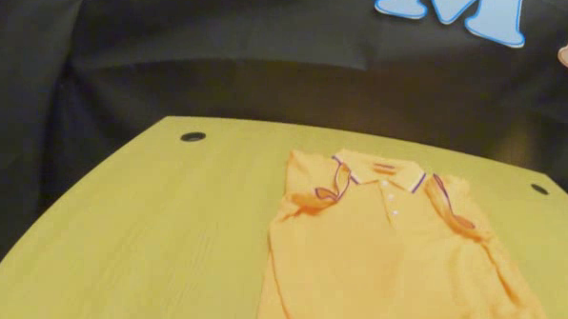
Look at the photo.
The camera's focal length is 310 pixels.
<question>How far are the wooden table @ column 132, row 279 and the orange polo shirt @ column 390, row 279 from each other? Roughly is fine. Answer in a sentence.</question>
<answer>It's about 12 inches.</answer>
<question>Camera-to-spot at column 112, row 124 range? Roughly is fine. Tell me briefly.</question>
<answer>36 inches.</answer>
<question>If I drew a straight line from the spot at column 510, row 95 to the spot at column 312, row 132, how long would it be? Roughly is fine. Tell me briefly.</question>
<answer>Close to 22 inches.</answer>
<question>What's the depth of the wooden table @ column 132, row 279 in this frame? Roughly is fine. Answer in a sentence.</question>
<answer>I'd estimate 11 inches.</answer>
<question>dist the spot at column 112, row 124 to the spot at column 429, row 190? Roughly is fine. Tell me briefly.</question>
<answer>roughly 38 inches</answer>
<question>If I drew a straight line from the spot at column 446, row 271 to the spot at column 259, row 76, how long would it be? Roughly is fine. Answer in a sentence.</question>
<answer>I get 27 inches.</answer>
<question>Tell me how far into the scene the orange polo shirt @ column 390, row 279 sits, measured from the camera. Roughly is fine. Tell me briefly.</question>
<answer>12 inches.</answer>
<question>Who's farther from the camera here, the spot at column 312, row 132 or the spot at column 429, row 190? Answer in a sentence.</question>
<answer>The spot at column 312, row 132 sits farther back.</answer>
